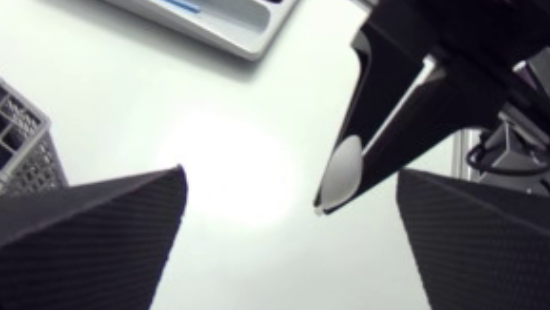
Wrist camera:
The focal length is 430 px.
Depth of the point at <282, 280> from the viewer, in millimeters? Its depth is about 359 millimeters.
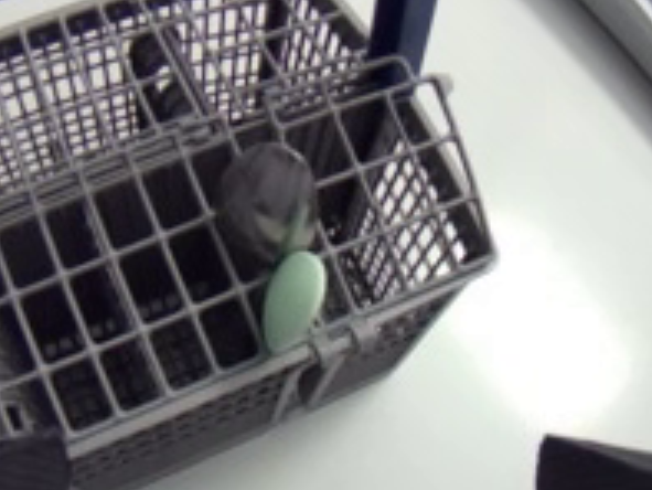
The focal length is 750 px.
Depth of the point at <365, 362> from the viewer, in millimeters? Its depth is about 279 millimeters.
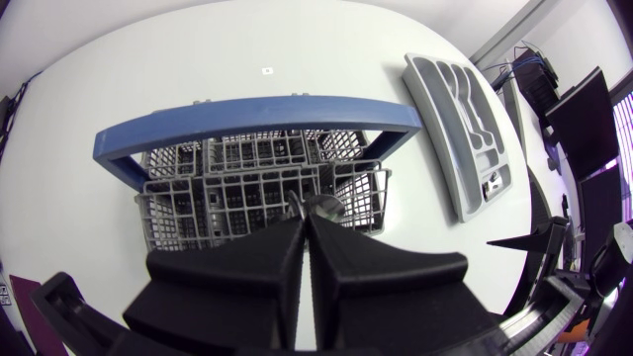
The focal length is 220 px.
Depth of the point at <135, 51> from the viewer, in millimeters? Its depth is about 325 millimeters.
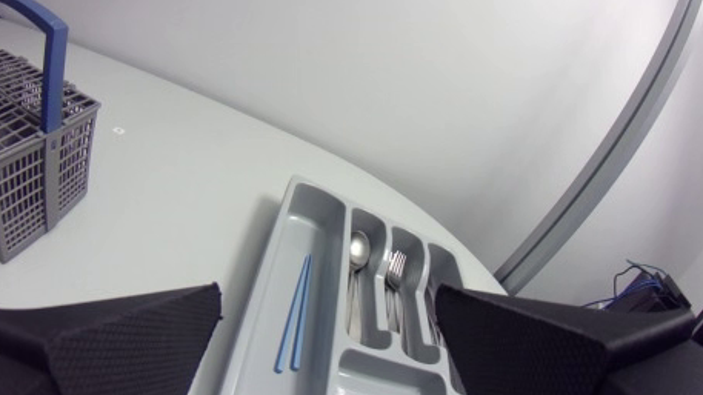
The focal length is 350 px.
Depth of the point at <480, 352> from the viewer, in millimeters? Its depth is about 72 millimeters.
